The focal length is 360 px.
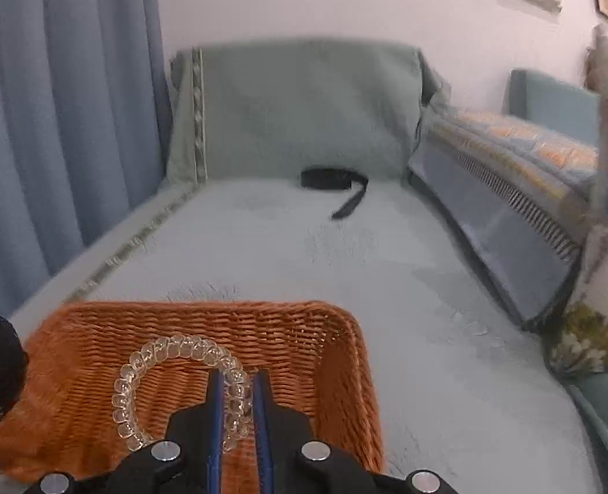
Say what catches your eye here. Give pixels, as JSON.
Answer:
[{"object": "clear beaded bracelet", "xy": [148, 372]}]

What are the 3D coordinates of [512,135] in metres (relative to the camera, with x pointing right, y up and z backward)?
(0.430, 0.236, -0.612)

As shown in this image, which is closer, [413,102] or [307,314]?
[307,314]

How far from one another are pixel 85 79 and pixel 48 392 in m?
0.72

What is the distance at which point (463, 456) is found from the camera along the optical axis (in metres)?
0.23

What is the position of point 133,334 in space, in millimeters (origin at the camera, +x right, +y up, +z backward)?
(-158, -80, -299)

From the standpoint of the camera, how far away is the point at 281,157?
1041 mm

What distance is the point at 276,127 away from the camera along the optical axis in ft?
3.37

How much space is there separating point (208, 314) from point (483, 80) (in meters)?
1.29

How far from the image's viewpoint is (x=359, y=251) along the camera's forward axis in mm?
568

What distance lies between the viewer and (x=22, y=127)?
0.50 metres

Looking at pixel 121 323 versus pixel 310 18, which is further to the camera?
pixel 310 18

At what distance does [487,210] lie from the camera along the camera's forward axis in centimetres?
57.0

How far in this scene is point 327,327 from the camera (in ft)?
0.97

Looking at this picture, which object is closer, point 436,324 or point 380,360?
point 380,360

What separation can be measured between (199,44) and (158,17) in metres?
0.20

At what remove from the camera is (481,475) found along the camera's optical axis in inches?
8.41

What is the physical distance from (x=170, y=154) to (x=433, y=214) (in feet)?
2.58
